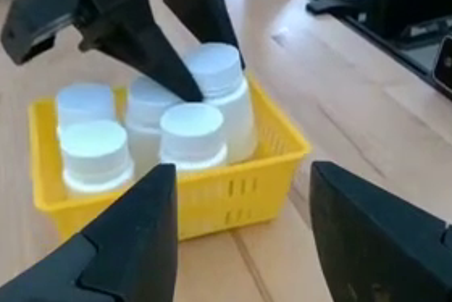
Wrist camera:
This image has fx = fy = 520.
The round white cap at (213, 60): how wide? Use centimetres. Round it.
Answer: 3 cm
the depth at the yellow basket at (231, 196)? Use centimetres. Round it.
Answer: It's about 29 cm away.
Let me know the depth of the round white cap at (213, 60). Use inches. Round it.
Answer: 12 in from the camera.
